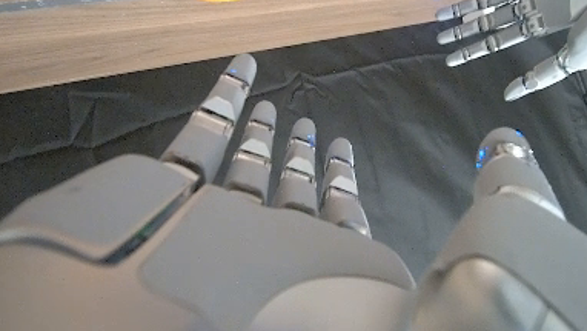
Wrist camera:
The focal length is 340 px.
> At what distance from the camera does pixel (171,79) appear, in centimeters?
60.0 centimeters.
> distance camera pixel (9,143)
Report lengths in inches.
21.1 inches.
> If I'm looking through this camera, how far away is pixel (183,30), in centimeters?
48.7 centimeters.
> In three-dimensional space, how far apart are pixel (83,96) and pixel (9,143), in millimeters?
118 millimeters.
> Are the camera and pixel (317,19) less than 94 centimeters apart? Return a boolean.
True
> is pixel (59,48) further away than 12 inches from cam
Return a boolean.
True
